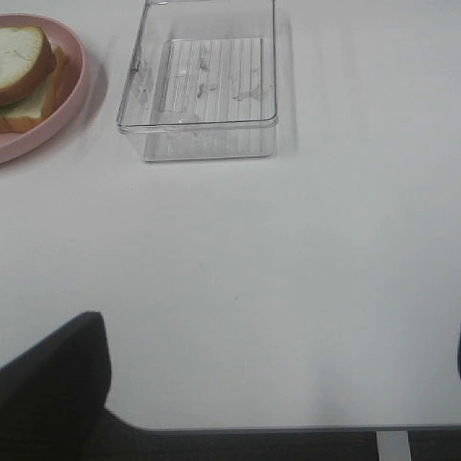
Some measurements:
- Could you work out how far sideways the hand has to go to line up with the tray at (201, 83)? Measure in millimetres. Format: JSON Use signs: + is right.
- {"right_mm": -66}
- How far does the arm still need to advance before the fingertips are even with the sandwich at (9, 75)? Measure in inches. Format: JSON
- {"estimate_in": 13.5}
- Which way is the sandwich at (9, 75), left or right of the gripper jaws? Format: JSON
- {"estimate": "left"}
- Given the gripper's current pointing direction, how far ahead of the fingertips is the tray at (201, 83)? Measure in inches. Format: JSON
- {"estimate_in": 15.7}
